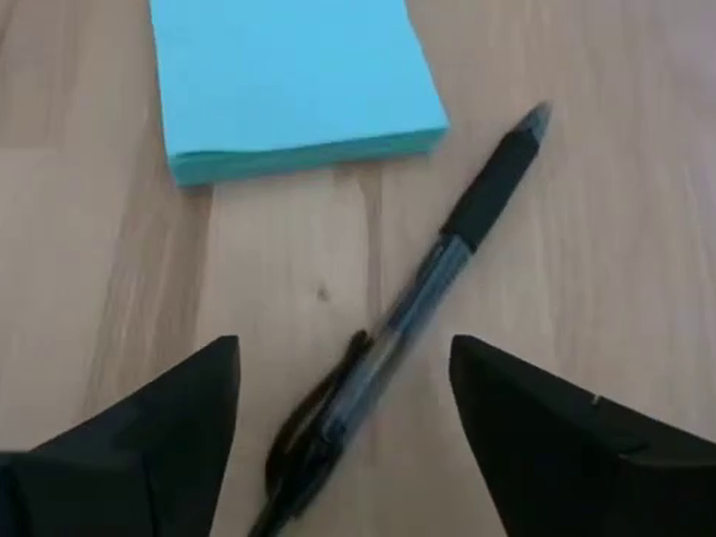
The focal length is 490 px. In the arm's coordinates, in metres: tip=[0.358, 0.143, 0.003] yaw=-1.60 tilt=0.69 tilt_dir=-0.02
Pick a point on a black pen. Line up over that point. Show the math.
Black pen: at (422, 284)
Where the gripper would land: (340, 362)
Gap right in the image: about 0.022 m
Gap up in the image: about 0.020 m
Image right, in the arm's axes = (cos(yaw), sin(yaw)) = (cos(-1.60), sin(-1.60)) = (-0.029, -1.000)
Image up, in the arm's axes = (-sin(yaw), cos(yaw)) = (1.000, -0.029)
Move = gap right * image right + gap up * image up = 0.022 * (-0.029, -1.000) + 0.020 * (1.000, -0.029) = (0.019, -0.023) m
New position = tip + move = (0.358, 0.143) + (0.019, -0.023) = (0.377, 0.120) m
Distance to move = sqrt(0.019^2 + (-0.023)^2) = 0.030 m
Lined up before moving (within 0.02 m)? 0.030 >= 0.02, so no
